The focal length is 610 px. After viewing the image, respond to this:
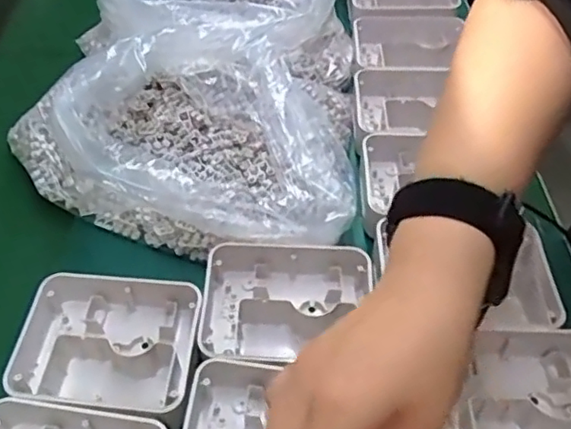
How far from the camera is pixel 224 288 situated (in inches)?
19.69

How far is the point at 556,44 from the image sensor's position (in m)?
0.312

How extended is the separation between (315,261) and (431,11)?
0.367 metres

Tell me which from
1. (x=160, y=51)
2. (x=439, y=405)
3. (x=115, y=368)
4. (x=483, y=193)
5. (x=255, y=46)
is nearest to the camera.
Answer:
(x=439, y=405)

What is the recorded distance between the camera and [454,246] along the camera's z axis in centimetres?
28.0

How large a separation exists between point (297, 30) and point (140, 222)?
0.261 meters

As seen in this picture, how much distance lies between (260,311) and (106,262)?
16.2 cm

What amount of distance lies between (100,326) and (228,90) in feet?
0.865

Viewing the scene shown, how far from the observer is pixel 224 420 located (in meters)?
0.439

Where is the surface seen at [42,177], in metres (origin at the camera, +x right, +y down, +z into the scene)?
(-0.226, -0.034, 0.548)

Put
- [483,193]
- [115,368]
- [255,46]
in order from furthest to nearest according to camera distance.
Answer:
[255,46] > [115,368] > [483,193]

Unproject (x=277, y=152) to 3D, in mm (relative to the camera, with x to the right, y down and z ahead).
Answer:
(-7, -56, 542)

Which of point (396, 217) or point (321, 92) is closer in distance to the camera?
point (396, 217)

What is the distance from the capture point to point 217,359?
1.410 ft

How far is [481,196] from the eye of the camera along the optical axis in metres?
0.290

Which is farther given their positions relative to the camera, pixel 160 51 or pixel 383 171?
pixel 383 171

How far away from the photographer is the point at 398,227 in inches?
11.97

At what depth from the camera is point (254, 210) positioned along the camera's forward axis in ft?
1.681

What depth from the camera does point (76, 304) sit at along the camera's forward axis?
487 millimetres

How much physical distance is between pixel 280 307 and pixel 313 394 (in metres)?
0.198

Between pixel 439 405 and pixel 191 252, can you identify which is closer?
pixel 439 405

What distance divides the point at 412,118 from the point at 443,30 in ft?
0.441

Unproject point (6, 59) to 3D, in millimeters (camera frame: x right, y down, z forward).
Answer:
(-354, -196, 731)
